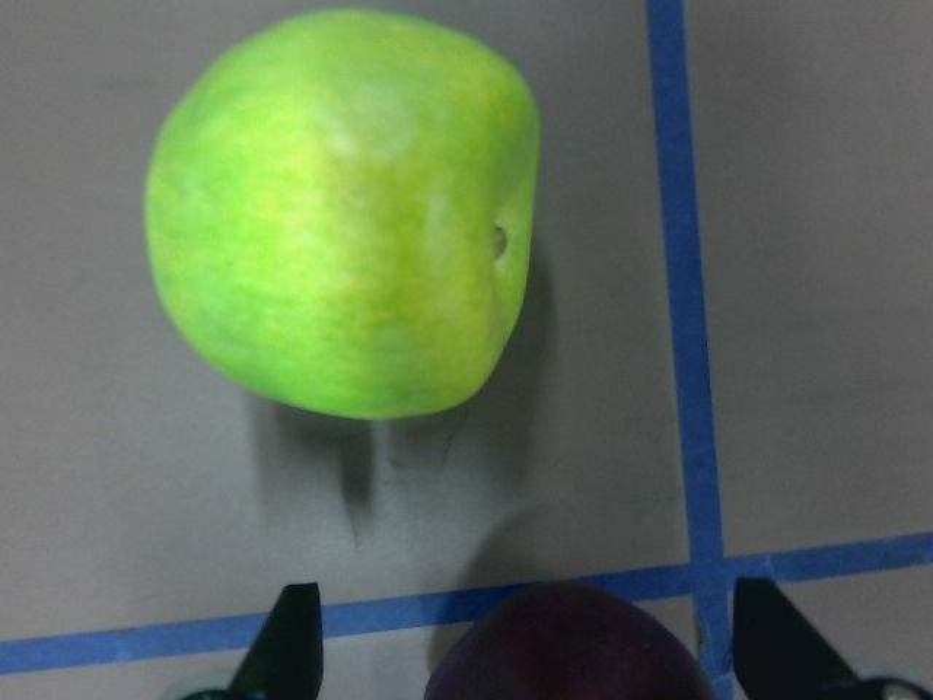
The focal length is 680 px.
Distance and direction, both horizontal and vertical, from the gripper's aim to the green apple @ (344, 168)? left: 3.1 centimetres; up: 9.1 centimetres
